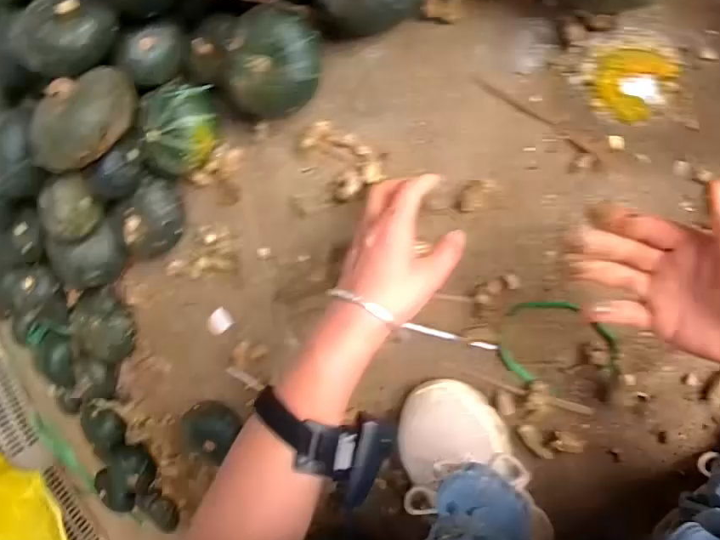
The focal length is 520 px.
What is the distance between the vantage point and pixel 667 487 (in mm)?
453

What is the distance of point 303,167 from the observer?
1.699 ft

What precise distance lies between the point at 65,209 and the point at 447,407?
450 mm

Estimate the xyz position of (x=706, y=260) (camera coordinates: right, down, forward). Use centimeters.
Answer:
(21.7, -0.4, 27.9)

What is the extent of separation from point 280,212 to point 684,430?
467mm

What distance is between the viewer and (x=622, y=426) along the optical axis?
45.1 centimetres

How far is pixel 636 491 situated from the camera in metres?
0.464

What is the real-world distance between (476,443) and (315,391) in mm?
206

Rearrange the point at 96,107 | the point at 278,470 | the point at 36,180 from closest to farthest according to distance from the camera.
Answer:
the point at 278,470
the point at 96,107
the point at 36,180

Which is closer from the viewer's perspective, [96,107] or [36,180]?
[96,107]

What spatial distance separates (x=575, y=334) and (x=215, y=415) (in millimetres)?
408

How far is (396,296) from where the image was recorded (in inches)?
14.53

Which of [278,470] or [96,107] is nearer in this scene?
[278,470]

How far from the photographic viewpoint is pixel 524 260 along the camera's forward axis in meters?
0.453

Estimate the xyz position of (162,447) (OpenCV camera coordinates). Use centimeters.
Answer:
(-30.2, 25.3, 69.7)

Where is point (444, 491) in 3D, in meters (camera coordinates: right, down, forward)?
(0.064, 0.194, 0.426)

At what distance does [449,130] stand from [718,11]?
270mm

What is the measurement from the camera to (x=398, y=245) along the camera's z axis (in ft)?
1.238

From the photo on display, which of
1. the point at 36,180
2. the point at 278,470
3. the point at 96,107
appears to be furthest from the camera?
the point at 36,180

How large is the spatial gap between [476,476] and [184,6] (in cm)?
52.4

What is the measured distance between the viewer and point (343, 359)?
35.7 centimetres

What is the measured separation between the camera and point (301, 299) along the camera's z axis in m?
0.546
